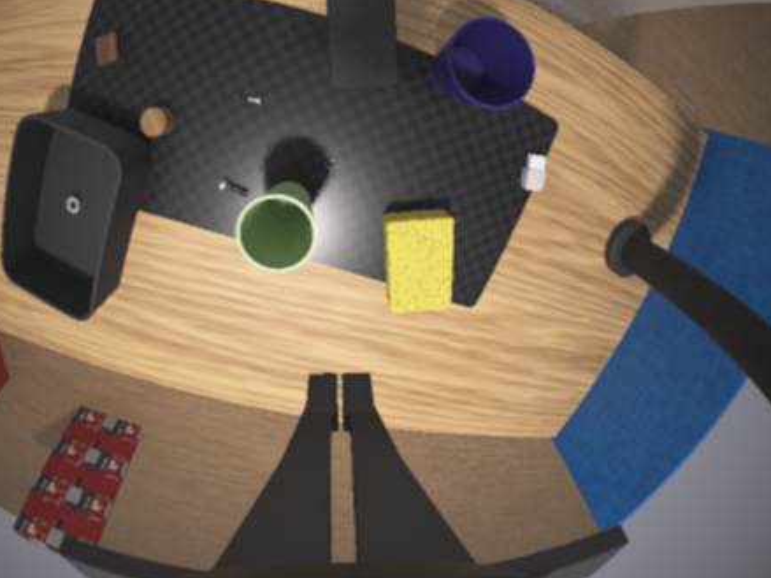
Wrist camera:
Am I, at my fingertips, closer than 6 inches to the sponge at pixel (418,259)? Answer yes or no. no
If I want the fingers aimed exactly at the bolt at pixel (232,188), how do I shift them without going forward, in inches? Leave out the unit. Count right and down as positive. [-4.6, -0.6]
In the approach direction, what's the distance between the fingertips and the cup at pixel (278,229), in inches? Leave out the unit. 11.2
